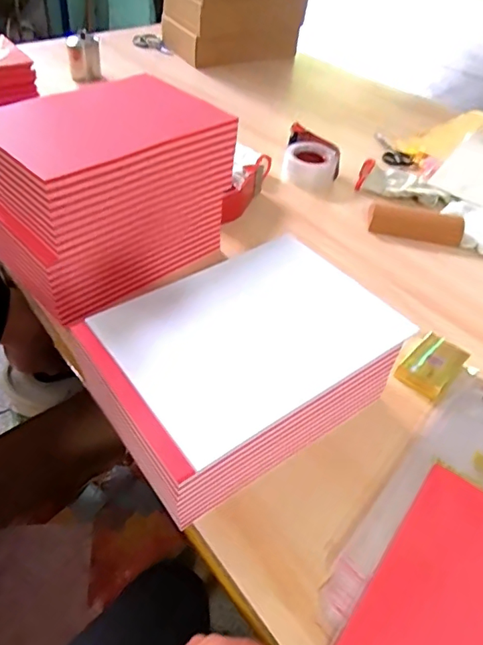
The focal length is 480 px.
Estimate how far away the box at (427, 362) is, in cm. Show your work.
Opposite edges: (449, 342), (413, 390)
Real span: about 7.6 cm
Span in pixels = sqrt((449 - 413)^2 + (390 - 342)^2) = 60 px
Depth = focal length * real span / span in pixels = 480 * 7.6 / 60 = 60.8 cm
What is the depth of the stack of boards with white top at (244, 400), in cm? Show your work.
Opposite edges: (158, 497), (417, 327)
Real span: about 34.6 cm
Span in pixels = sqrt((417 - 158)^2 + (497 - 327)^2) = 310 px
Depth = focal length * real span / span in pixels = 480 * 34.6 / 310 = 53.6 cm
